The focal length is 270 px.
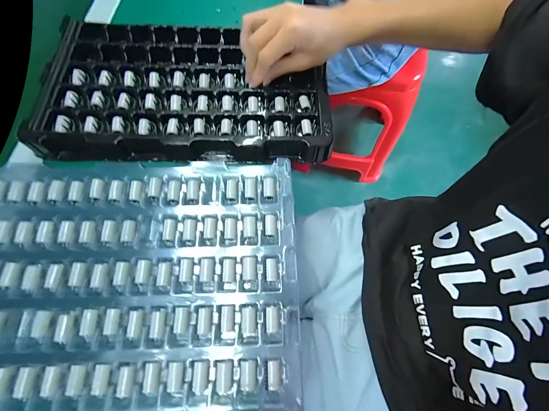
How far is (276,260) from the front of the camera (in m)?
0.260

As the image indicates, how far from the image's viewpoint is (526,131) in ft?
0.759

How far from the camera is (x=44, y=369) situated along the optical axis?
0.220 meters

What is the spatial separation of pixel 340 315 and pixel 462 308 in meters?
0.149

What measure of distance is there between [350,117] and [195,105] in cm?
96.4

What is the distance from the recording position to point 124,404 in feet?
0.717

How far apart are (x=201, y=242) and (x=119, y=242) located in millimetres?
79

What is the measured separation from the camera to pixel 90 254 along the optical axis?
0.257 meters

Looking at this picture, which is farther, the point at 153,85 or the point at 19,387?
the point at 153,85

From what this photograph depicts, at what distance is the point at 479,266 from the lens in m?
0.253

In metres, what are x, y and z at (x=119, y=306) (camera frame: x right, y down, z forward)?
(-0.137, 0.090, 0.239)

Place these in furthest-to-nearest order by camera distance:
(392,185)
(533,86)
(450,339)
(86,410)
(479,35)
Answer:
(392,185) → (479,35) → (450,339) → (533,86) → (86,410)

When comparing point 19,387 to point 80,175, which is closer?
point 19,387

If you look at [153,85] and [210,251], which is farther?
[153,85]

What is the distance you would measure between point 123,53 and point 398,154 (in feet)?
3.692

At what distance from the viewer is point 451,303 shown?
277mm

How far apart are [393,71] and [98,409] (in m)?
0.783

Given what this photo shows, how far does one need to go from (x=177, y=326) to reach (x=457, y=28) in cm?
44.3

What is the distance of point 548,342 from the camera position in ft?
0.622

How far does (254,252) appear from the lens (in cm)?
26.0

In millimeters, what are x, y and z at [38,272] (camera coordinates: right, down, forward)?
(-217, 62, 248)

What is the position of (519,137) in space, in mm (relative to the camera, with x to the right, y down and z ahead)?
(214, -60, 236)

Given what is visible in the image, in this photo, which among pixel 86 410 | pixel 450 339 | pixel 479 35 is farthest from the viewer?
pixel 479 35
